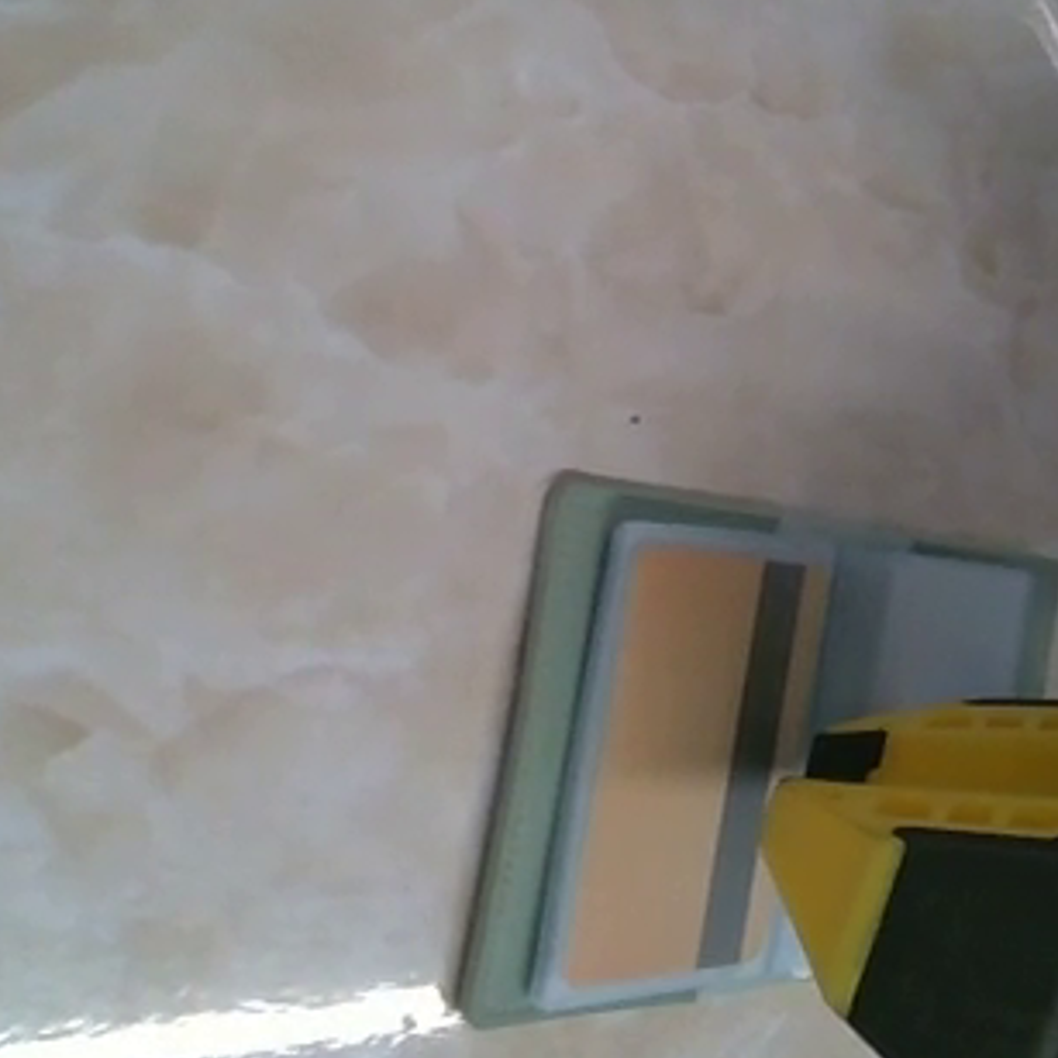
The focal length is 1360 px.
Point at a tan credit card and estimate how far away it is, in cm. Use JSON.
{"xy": [711, 632], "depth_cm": 27.4}
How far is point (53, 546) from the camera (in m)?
0.205
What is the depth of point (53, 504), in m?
0.204
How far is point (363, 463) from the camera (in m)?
0.234
